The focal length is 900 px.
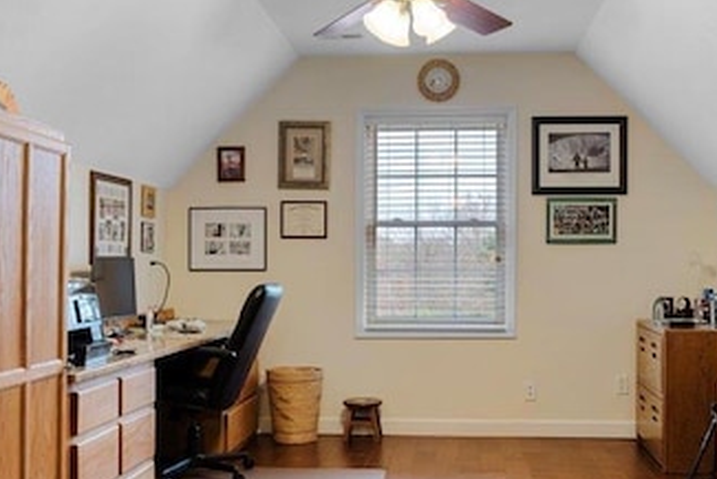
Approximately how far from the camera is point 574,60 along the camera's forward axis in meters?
6.01

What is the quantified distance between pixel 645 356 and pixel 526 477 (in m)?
1.28

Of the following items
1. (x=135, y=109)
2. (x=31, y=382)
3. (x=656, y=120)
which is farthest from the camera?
(x=656, y=120)

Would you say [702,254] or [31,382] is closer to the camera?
[31,382]

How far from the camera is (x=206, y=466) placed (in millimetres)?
4824

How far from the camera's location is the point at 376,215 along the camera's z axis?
620cm

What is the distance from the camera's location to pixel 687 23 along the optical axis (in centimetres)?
430

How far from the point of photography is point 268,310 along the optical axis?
15.3ft

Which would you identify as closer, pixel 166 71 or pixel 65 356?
pixel 65 356

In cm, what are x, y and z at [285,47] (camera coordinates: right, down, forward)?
(-46, -122, 579)

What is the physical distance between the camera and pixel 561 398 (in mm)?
5989

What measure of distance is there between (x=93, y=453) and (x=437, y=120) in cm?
359

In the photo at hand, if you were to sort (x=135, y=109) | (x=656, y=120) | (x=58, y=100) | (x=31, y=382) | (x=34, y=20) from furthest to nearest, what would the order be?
(x=656, y=120) → (x=135, y=109) → (x=58, y=100) → (x=34, y=20) → (x=31, y=382)

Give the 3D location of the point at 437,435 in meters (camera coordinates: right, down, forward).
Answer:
(0.53, 1.32, 5.99)

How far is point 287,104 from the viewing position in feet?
20.3

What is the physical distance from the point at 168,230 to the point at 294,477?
216 cm

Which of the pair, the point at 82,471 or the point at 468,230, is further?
the point at 468,230

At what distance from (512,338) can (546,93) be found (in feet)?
5.45

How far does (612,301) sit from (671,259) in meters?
0.48

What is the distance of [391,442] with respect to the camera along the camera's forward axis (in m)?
5.79

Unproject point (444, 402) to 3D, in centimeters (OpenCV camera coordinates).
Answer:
(58, 111, 606)

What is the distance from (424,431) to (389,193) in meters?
1.64

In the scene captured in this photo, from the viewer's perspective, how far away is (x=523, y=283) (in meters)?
6.06
